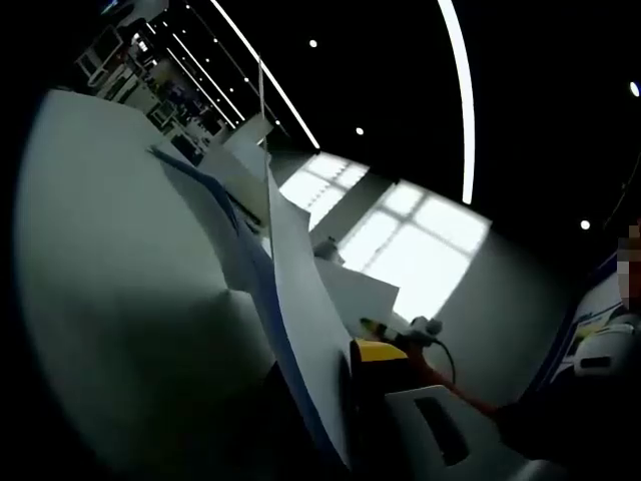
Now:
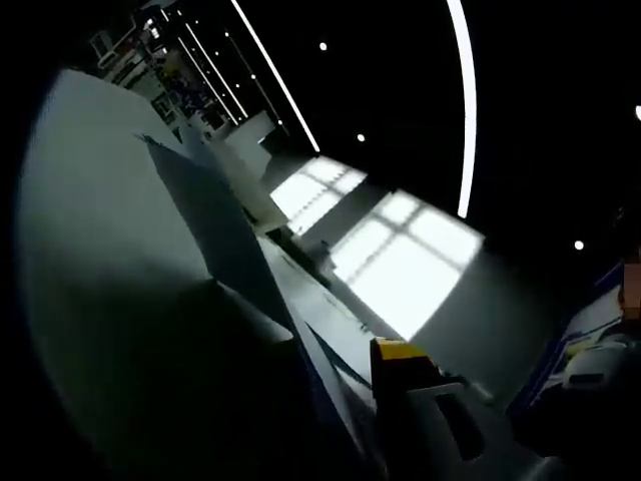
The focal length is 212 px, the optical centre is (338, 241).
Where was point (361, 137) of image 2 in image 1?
[359, 131]
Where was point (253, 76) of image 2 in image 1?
[247, 79]
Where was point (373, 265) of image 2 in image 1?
[381, 257]
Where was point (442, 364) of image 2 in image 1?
[457, 352]
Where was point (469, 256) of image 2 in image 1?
[477, 241]
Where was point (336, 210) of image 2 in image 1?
[340, 206]
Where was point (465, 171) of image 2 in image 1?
[466, 161]
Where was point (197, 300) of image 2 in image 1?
[211, 309]
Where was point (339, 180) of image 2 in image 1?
[341, 175]
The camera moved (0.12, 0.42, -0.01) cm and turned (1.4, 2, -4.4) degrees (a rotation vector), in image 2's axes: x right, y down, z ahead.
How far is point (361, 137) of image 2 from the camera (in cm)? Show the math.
Match in image 1: (359, 131)
Lens distortion: too large to triangulate
Estimated depth ≈ 297.7 cm
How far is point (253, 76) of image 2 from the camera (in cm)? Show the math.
Match in image 1: (247, 79)
Lens distortion: too large to triangulate
Estimated depth ≈ 358.7 cm
